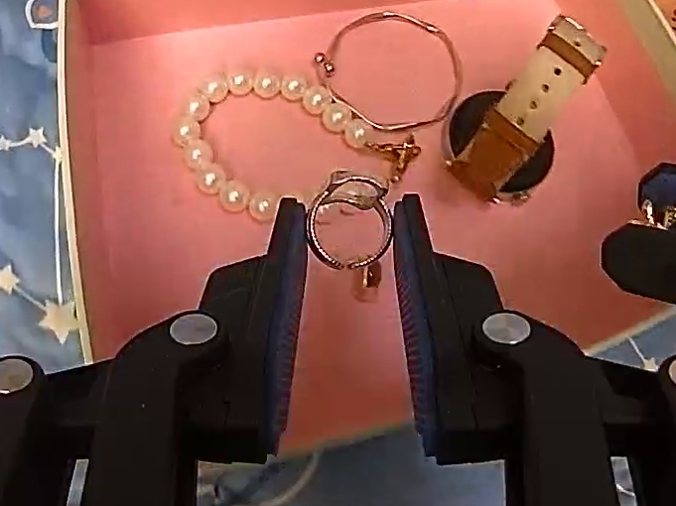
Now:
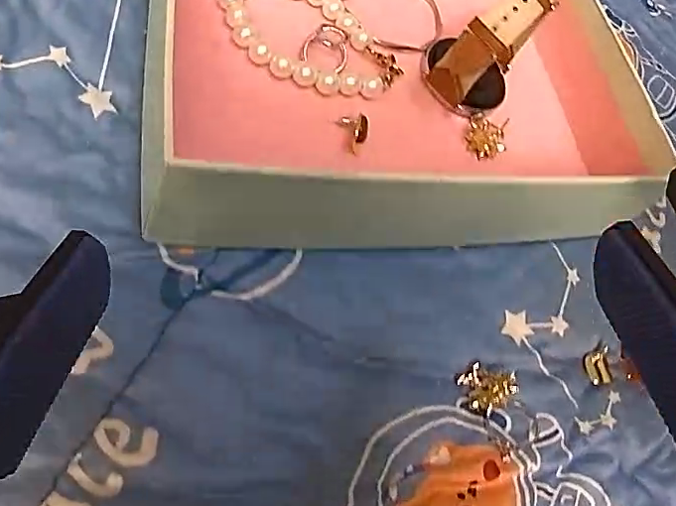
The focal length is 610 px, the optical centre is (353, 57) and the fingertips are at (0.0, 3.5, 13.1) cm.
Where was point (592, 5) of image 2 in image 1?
[641, 0]
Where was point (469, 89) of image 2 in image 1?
[502, 185]
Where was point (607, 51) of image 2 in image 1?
[666, 60]
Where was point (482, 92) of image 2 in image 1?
[521, 178]
